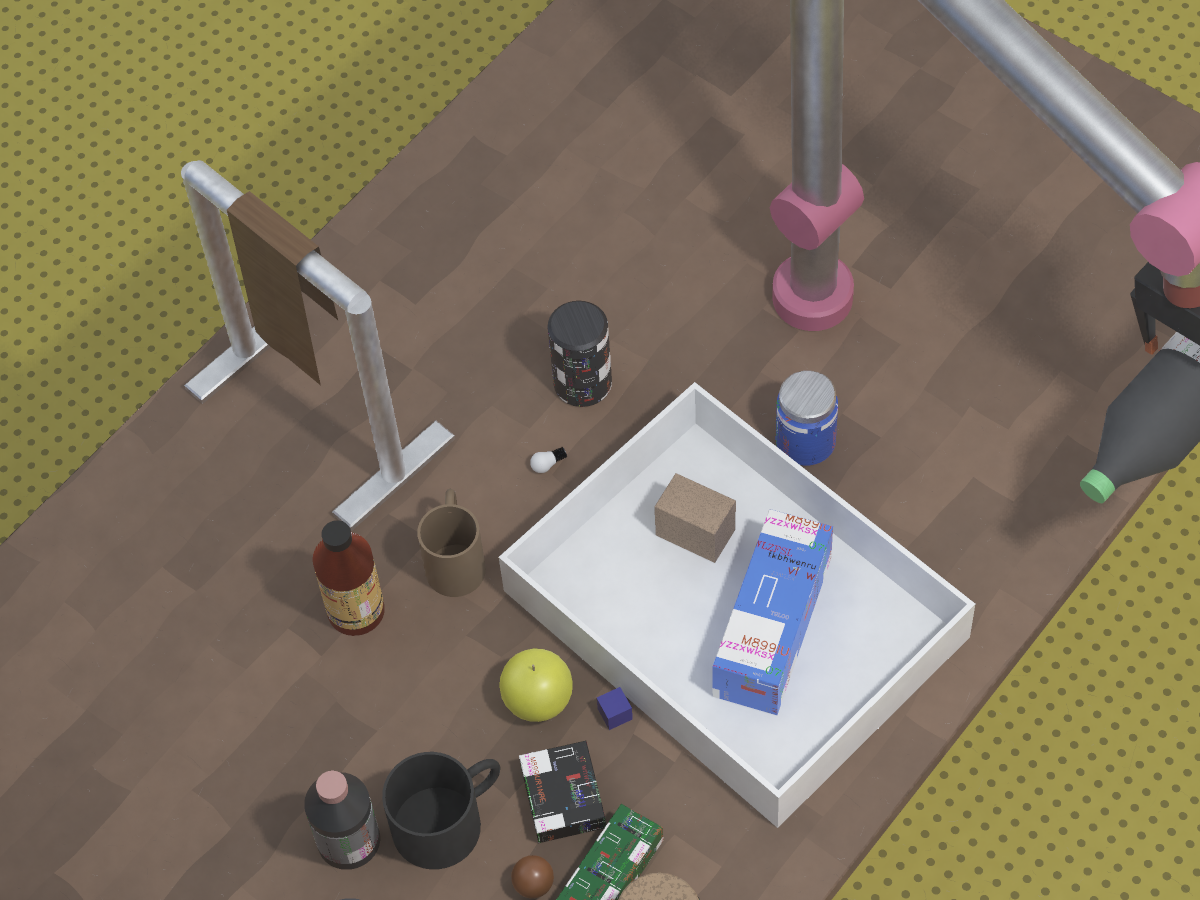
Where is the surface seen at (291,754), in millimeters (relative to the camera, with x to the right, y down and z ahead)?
(-322, 318, 2763)

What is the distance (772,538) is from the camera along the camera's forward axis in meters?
2.79

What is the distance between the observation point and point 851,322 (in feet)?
9.89

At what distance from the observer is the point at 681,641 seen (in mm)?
2809

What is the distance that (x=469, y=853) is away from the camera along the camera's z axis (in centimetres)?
269.5

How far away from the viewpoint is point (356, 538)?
273.6 centimetres

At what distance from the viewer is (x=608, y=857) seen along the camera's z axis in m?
2.65

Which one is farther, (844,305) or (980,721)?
(980,721)

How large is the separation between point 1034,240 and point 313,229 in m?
1.24

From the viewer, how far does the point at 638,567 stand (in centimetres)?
285.7

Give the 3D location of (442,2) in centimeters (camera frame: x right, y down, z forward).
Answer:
(-24.5, -69.5, 410.9)

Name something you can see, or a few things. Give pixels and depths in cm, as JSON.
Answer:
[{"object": "jar", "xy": [807, 417], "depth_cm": 283.3}]

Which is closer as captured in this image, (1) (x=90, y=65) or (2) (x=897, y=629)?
(2) (x=897, y=629)

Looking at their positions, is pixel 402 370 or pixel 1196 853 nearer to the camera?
pixel 402 370

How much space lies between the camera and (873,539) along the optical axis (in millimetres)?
2803

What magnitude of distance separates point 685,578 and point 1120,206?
706 millimetres

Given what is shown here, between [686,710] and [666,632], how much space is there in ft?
0.31

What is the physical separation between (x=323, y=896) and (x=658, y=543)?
0.53 m
